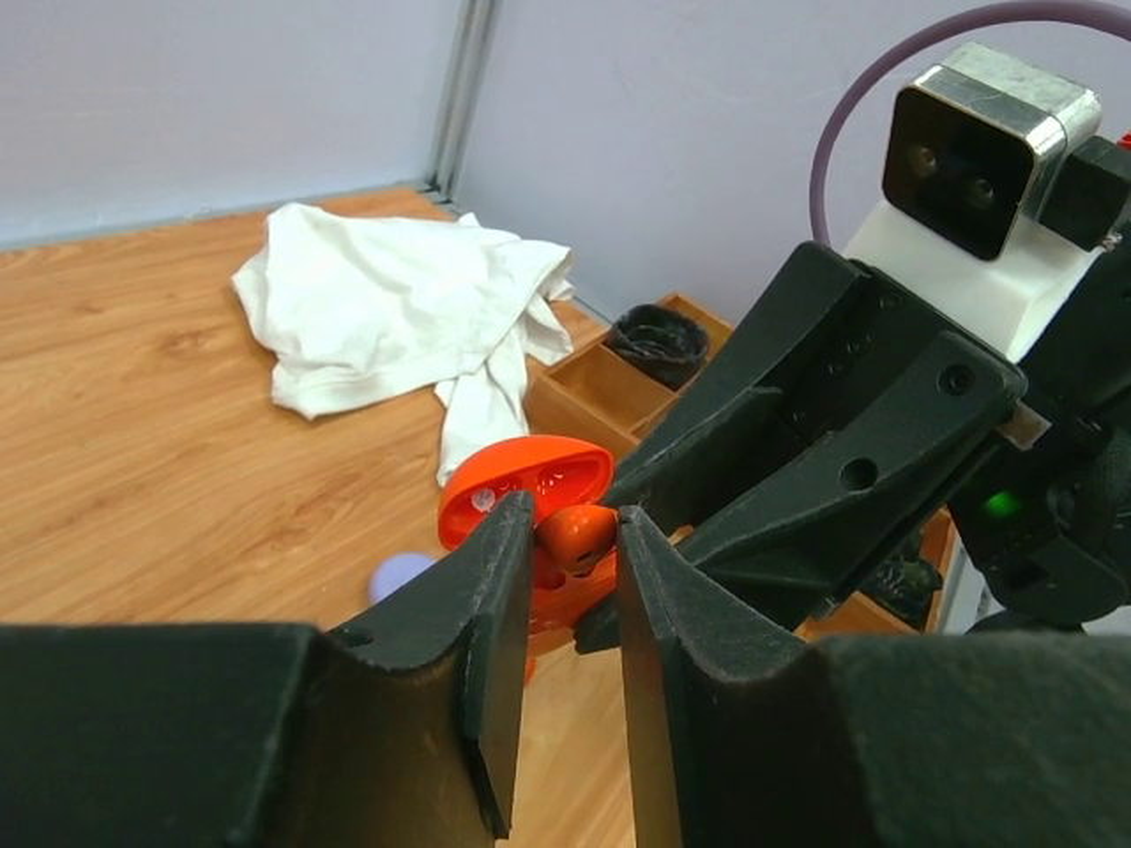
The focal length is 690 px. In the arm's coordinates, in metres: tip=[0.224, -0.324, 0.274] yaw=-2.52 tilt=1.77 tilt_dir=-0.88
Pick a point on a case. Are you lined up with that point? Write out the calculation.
Case: at (527, 481)
Spot straight below the gripper: below the picture
Error right in the picture ≈ -0.009 m
Error up in the picture ≈ 0.013 m
Picture right, in the arm's axes = (cos(yaw), sin(yaw)) = (cos(-2.52), sin(-2.52)) = (-0.813, -0.582)
Picture up, in the arm's axes = (-sin(yaw), cos(yaw)) = (0.582, -0.813)
Move = error right × picture right + error up × picture up = -0.009 × (-0.813, -0.582) + 0.013 × (0.582, -0.813) = (0.015, -0.005) m
Target = tip + move = (0.224, -0.324) + (0.015, -0.005) = (0.239, -0.329) m
Length of the move = √(0.015² + (-0.005)²) = 0.016 m
Lined up (within 0.02 m)? 0.016 < 0.02, so yes
